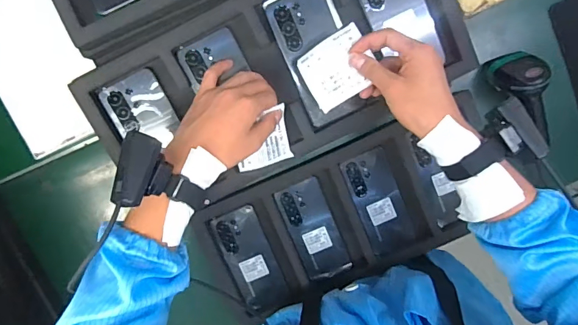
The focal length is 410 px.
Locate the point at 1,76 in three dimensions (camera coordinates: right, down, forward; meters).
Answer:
(-0.441, -0.131, 0.610)

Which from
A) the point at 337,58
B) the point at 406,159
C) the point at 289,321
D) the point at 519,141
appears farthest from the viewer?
the point at 406,159

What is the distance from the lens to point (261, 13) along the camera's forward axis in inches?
20.16

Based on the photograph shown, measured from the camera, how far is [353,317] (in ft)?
1.678

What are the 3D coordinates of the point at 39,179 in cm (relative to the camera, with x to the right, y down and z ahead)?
(-40.1, 2.7, 64.2)

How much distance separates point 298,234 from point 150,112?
30.8cm

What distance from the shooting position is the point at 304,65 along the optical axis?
0.493 meters

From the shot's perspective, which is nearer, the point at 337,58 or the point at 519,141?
the point at 519,141

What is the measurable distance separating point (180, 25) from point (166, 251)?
284mm

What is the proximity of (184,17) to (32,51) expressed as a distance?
284 millimetres

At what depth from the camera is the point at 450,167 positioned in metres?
0.447

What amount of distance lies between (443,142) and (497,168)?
5.8cm

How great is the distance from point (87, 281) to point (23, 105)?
1.270ft

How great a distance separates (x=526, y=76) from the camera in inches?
24.08

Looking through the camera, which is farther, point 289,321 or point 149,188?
point 289,321

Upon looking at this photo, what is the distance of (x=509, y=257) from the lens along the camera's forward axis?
1.368ft

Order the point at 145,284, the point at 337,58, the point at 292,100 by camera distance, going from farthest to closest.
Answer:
the point at 292,100 > the point at 337,58 > the point at 145,284

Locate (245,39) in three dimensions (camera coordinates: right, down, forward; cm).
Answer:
(-5.7, -15.9, 52.6)

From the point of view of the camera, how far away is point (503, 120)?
0.443m

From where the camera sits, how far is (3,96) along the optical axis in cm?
61.5

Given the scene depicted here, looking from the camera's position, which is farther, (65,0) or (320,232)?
(320,232)

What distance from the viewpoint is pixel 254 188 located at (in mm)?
660

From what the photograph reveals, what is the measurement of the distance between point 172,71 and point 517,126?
1.320 feet
